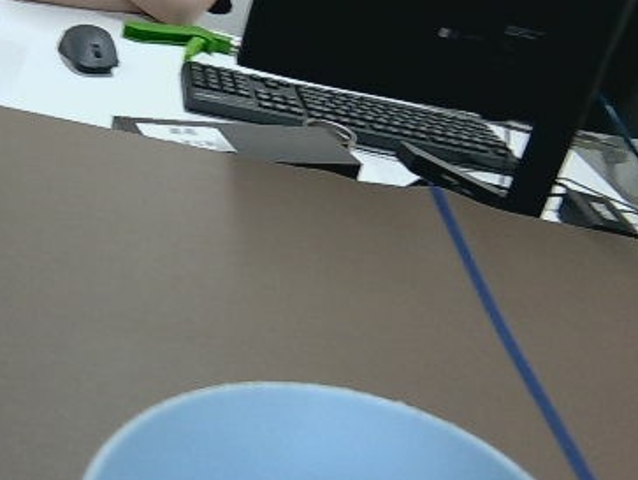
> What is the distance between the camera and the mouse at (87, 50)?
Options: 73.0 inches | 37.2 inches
37.2 inches
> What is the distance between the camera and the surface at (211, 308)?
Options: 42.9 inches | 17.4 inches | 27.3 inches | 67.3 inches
17.4 inches
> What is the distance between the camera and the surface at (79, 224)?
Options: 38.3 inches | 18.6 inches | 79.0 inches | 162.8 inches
18.6 inches
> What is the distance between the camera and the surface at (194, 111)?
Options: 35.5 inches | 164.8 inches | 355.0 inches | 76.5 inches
35.5 inches
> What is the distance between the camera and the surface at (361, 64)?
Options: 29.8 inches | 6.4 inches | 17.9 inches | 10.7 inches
29.8 inches
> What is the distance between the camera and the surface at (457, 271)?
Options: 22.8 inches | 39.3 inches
22.8 inches
